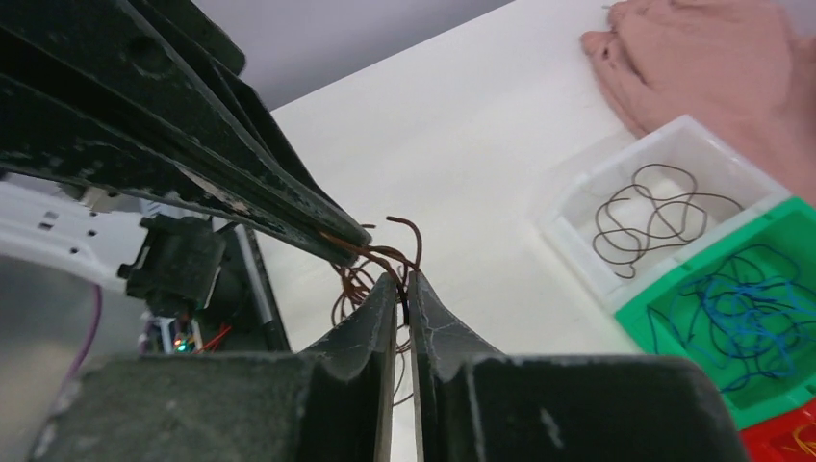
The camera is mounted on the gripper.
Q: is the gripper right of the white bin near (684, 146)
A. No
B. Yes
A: A
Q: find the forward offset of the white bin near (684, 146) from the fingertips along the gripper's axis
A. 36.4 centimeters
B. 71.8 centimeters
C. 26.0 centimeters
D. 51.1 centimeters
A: C
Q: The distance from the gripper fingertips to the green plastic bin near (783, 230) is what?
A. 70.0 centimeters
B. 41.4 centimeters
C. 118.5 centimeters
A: B
